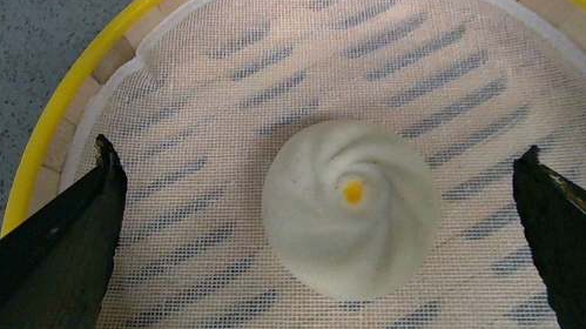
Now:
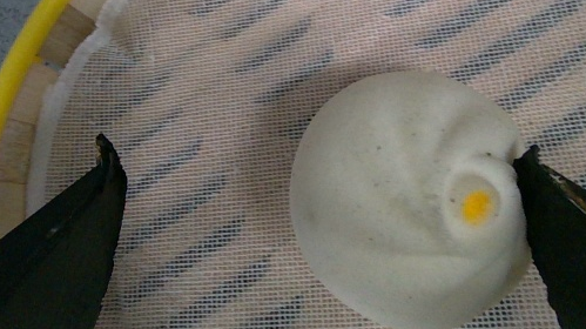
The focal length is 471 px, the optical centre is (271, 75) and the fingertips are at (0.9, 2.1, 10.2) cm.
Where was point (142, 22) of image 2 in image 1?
[168, 56]
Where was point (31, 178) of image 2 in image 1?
[65, 169]
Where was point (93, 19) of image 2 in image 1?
[134, 48]
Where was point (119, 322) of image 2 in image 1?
[121, 300]
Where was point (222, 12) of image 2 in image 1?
[233, 57]
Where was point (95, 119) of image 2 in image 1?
[119, 129]
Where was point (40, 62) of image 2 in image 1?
[92, 77]
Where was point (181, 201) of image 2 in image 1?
[184, 203]
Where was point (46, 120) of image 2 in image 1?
[84, 124]
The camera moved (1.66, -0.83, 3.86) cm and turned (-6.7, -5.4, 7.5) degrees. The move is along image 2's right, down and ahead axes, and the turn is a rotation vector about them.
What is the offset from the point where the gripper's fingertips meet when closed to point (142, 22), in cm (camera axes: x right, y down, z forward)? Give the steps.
Match in image 1: (168, 56)
Lens distortion: small
Without the rotation = (168, 56) rotated by (6.7, 5.4, -7.5) degrees = (208, 12)
Disparity in x = 208 - 142 = 66 px
Pixels from centre = 208 - 271 = -63 px
Depth = (focal length · move right - pixels from centre · move ahead) / disparity = (471 · 1.66 - (-63) · 3.86) / 66 = (781.86 - (-243.18)) / 66 = 1025.04 / 66 = 15.5 cm
Right of the camera = (x - centre x) · depth / focal length = (142 - 271) · 15.5 / 471 = -4.2 cm
Down from the camera = (y - centre y) · depth / focal length = (22 - 75) · 15.5 / 471 = -1.7 cm
From the fingertips = (right, down, depth) - fingertips = (-4.2, -1.7, 15.5) - (0.9, 2.1, 10.2) = (-5.1, -3.8, 5.3) cm
Between the fingers? no
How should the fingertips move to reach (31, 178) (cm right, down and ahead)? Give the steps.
Match in image 1: (65, 169)
Lens distortion: small
Without the rotation = (65, 169) rotated by (6.7, 5.4, -7.5) degrees = (129, 132)
Disparity in x = 129 - 31 = 98 px
Pixels from centre = 129 - 271 = -142 px
Depth = (focal length · move right - pixels from centre · move ahead) / disparity = (471 · 1.66 - (-142) · 3.86) / 98 = (781.86 - (-548.12)) / 98 = 1329.98 / 98 = 13.6 cm
Right of the camera = (x - centre x) · depth / focal length = (31 - 271) · 13.6 / 471 = -6.9 cm
Down from the camera = (y - centre y) · depth / focal length = (178 - 75) · 13.6 / 471 = 3.0 cm
From the fingertips = (right, down, depth) - fingertips = (-6.9, 3.0, 13.6) - (0.9, 2.1, 10.2) = (-7.8, 0.9, 3.4) cm
Between the fingers? no
